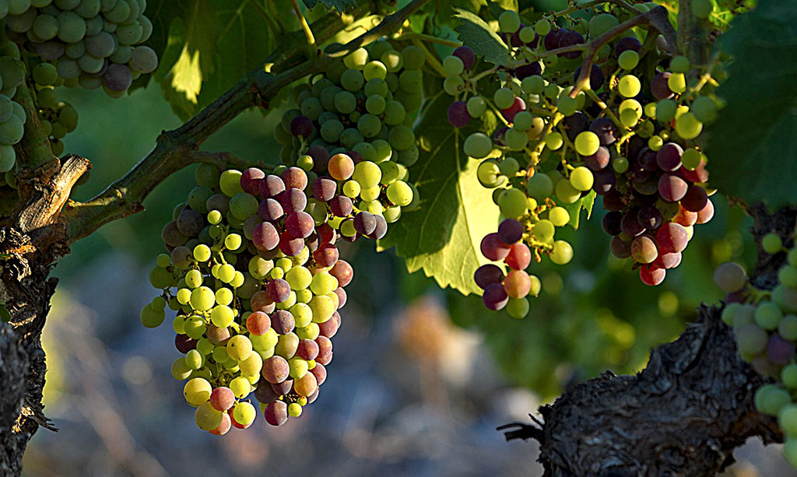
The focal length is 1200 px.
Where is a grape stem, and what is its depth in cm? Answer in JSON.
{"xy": [619, 29], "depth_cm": 56.9}
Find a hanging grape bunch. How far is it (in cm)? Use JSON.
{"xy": [584, 147], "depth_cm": 54.8}
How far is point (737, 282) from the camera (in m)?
0.501
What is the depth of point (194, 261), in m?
0.620
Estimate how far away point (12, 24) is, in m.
0.598
